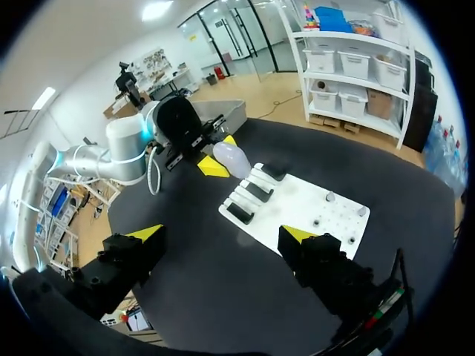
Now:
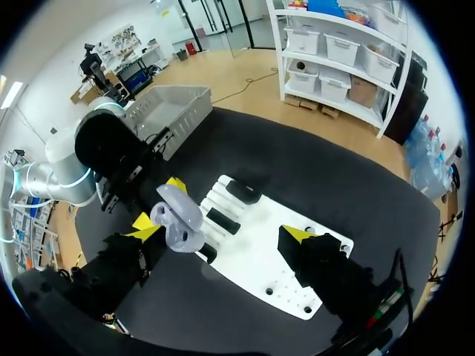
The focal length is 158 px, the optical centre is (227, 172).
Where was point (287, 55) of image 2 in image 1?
[309, 76]
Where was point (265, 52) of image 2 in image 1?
[288, 75]
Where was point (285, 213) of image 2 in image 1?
[309, 187]
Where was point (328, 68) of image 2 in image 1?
[346, 85]
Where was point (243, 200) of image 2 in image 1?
[275, 177]
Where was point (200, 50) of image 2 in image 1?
[228, 75]
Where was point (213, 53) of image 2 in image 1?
[240, 78]
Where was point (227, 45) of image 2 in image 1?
[253, 70]
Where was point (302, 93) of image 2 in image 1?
[325, 111]
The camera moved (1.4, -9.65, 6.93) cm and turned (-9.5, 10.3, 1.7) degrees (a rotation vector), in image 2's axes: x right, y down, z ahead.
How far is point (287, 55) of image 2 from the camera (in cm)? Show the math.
In image 1: (309, 76)
Lens distortion: too large to triangulate
Depth ≈ 101.1 cm
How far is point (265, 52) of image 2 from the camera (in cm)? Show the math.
In image 1: (288, 75)
Lens distortion: too large to triangulate
Depth ≈ 238.9 cm
